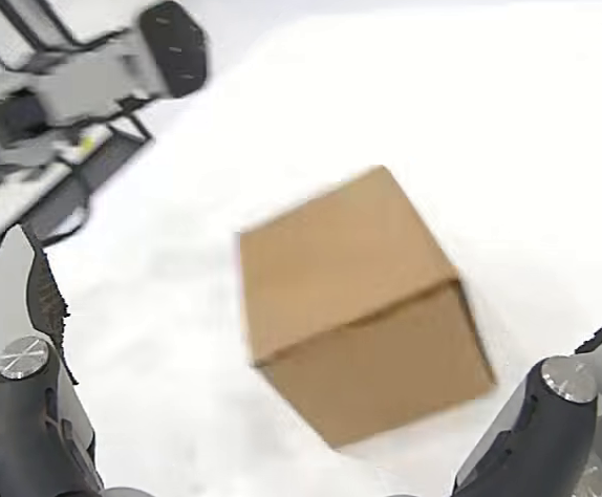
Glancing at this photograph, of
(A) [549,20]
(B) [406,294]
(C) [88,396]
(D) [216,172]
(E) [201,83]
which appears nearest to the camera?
(B) [406,294]

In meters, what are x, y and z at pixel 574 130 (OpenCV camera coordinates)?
(0.162, -0.068, 0.308)

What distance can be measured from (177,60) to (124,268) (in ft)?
0.695

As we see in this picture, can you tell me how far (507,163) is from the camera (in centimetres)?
31.8

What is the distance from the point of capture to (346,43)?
0.534 meters

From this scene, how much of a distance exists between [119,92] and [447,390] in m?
0.200

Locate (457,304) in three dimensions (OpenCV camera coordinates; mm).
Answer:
(52, 23, 186)

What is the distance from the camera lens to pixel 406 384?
8.50 inches

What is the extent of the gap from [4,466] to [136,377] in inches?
11.53

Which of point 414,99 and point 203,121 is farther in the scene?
point 203,121

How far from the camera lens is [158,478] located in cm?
28.3

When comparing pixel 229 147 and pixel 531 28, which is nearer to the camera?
pixel 531 28

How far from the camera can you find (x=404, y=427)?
0.241m

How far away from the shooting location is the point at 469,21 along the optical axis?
44.7 cm

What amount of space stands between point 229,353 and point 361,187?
0.492 ft

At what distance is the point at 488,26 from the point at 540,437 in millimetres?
432

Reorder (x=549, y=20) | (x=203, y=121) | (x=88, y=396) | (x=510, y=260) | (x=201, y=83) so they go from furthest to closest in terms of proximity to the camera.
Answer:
(x=203, y=121) → (x=549, y=20) → (x=88, y=396) → (x=201, y=83) → (x=510, y=260)

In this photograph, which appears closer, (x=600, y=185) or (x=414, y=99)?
(x=600, y=185)

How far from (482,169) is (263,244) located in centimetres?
16.6

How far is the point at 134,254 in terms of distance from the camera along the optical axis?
17.80 inches

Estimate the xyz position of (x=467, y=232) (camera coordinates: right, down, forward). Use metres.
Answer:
(0.090, -0.006, 0.296)

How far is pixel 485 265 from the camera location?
0.909 feet

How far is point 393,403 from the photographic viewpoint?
0.224 meters
